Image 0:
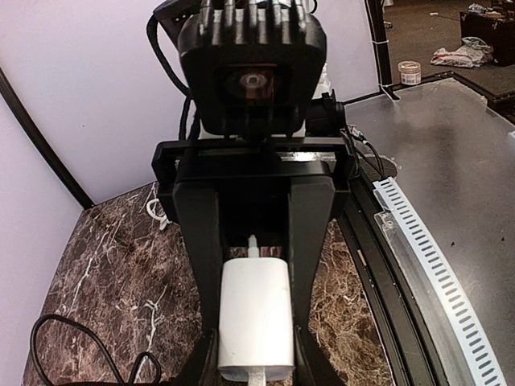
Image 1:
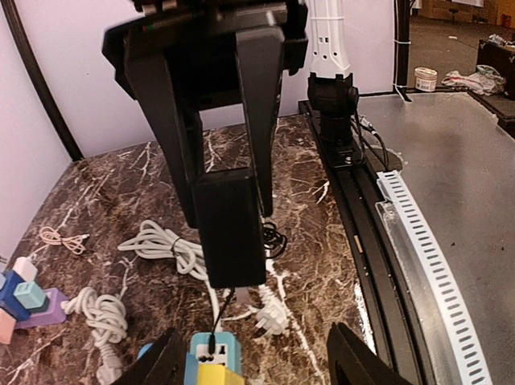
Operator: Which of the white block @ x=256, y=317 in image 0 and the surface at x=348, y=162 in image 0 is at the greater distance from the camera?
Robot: The surface at x=348, y=162 in image 0
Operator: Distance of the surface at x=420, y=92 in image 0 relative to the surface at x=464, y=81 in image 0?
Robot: 17.5cm
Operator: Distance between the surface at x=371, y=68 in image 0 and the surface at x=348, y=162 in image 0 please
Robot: 67.6cm
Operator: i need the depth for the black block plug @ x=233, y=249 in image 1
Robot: 11.2cm
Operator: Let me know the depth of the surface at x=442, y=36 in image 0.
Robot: 282.6cm
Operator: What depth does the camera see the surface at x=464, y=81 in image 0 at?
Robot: 60.3cm
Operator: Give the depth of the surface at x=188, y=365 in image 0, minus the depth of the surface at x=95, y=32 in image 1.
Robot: -49.5cm
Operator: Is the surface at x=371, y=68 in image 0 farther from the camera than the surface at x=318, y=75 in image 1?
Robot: Yes
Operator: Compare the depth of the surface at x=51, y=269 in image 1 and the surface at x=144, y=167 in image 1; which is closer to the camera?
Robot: The surface at x=51, y=269 in image 1
